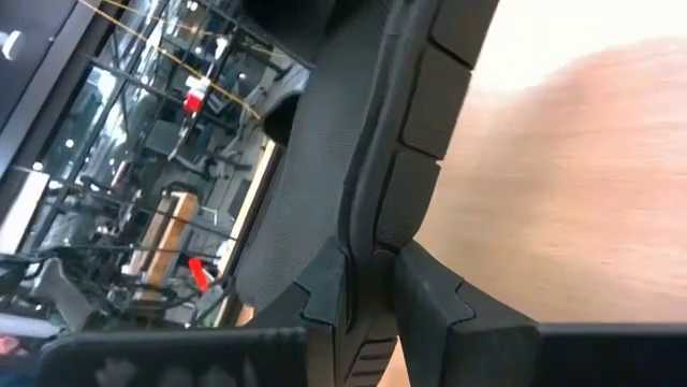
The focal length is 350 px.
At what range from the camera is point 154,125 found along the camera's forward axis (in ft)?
12.95

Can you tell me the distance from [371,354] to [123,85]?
184.22 inches

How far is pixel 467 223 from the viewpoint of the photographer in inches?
6.27

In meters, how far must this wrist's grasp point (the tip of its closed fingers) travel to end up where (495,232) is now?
0.07

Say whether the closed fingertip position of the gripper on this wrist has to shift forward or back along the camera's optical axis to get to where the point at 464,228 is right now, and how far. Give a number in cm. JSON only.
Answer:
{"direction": "forward", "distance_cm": 5.0}

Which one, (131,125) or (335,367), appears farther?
(131,125)

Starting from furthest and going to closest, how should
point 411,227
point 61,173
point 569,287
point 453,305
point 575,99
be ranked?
point 61,173, point 575,99, point 569,287, point 411,227, point 453,305

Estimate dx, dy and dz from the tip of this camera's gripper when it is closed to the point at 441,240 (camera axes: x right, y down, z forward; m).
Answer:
(0.038, 0.005, 0.059)

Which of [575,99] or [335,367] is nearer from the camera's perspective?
[335,367]

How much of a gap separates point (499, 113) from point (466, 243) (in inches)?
2.59

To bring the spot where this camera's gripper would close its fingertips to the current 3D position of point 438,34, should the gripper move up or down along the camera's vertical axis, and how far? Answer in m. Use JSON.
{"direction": "up", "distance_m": 0.056}

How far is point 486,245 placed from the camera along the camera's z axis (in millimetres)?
147

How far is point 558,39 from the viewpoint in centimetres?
15.7

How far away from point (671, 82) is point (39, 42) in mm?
5231

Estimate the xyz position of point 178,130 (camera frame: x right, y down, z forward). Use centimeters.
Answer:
(-187.3, -69.7, 402.5)

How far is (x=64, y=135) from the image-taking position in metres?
3.70

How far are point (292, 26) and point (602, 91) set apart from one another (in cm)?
14.5

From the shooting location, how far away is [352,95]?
14.0 centimetres

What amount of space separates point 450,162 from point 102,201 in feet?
14.45

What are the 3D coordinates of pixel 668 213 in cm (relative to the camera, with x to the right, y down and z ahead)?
(9.7, 0.7, 10.2)

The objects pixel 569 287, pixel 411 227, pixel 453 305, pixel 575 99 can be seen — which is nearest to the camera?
pixel 453 305

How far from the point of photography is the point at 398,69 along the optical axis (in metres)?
0.08

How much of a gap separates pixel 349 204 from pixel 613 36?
132 mm

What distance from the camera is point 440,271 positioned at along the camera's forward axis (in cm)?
8.0

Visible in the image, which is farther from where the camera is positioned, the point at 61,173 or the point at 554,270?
the point at 61,173

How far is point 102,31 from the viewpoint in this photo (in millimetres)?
4023

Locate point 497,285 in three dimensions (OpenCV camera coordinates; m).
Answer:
(0.062, 0.037, 0.136)
